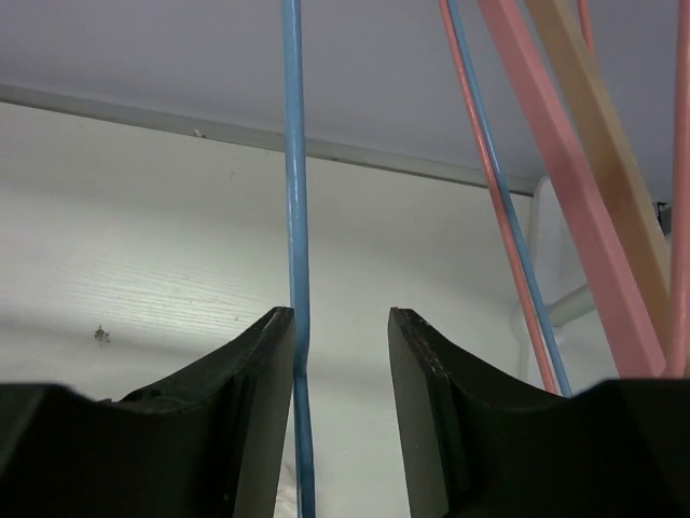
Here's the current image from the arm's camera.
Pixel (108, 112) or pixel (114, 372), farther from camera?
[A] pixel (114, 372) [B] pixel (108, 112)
B
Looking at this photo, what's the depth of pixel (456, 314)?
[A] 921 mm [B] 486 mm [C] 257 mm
B
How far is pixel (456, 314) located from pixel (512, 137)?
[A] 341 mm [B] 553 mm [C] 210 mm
C
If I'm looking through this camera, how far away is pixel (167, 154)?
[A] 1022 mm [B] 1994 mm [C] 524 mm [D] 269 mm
C
